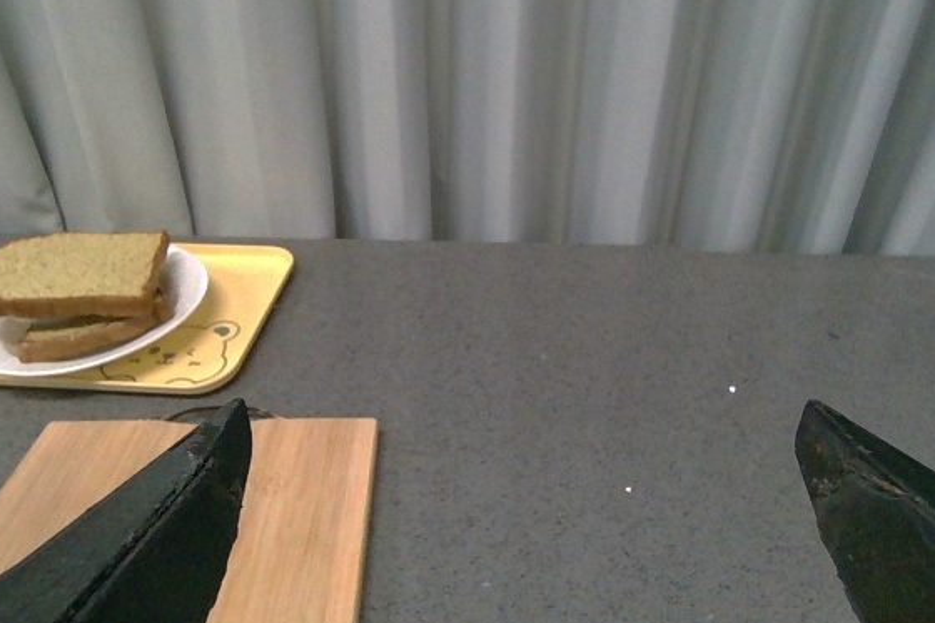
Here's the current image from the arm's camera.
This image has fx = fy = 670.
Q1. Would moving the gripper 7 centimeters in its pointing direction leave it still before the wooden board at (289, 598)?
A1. Yes.

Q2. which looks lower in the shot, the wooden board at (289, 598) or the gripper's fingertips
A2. The wooden board at (289, 598).

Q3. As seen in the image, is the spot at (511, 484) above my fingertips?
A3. No.

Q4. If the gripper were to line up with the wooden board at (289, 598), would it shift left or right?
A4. left

